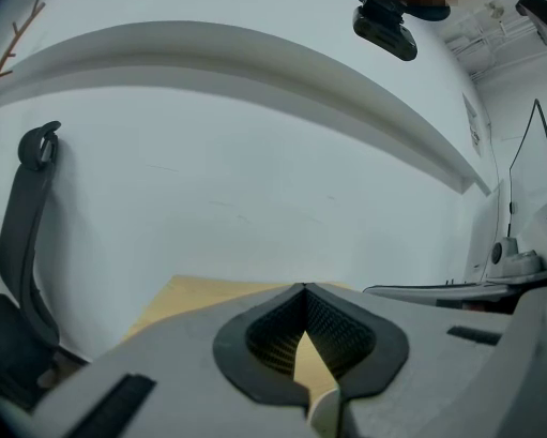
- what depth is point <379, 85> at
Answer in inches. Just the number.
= 15.0
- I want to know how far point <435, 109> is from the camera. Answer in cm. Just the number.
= 46.0
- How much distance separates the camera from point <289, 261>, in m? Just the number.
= 0.553
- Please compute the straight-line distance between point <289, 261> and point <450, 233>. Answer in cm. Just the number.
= 125.2
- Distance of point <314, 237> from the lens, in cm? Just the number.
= 56.2
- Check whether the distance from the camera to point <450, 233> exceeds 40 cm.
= Yes
